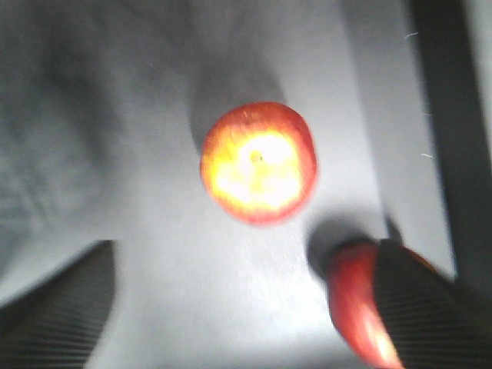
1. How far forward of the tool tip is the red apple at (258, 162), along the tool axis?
3.3 inches
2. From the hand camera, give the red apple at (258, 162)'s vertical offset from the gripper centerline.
up 0.2 inches
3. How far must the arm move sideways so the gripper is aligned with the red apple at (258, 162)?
right 0.2 inches
